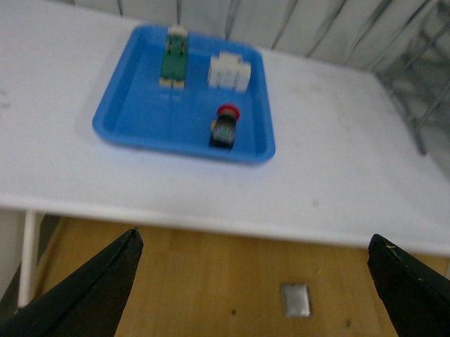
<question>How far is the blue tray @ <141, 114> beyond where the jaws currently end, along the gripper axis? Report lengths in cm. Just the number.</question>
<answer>36.4</answer>
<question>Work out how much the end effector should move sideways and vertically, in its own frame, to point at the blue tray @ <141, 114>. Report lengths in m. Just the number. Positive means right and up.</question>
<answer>(-0.143, -0.076)</answer>
